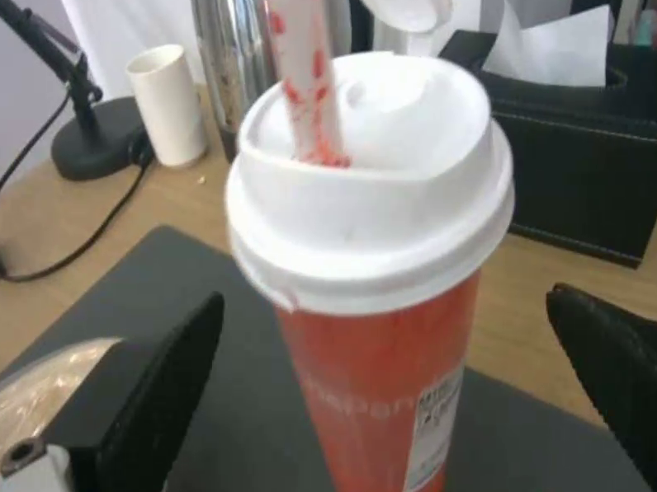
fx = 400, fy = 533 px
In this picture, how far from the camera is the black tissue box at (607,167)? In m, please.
It's roughly 0.293m from the lens.
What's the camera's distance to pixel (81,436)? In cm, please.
7.7cm from the camera.
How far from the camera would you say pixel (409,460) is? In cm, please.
Estimated at 15.0cm.
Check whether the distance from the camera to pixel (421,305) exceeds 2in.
Yes.
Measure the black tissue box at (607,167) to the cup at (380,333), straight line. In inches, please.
Approximately 11.0in.
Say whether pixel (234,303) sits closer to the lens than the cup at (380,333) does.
No.
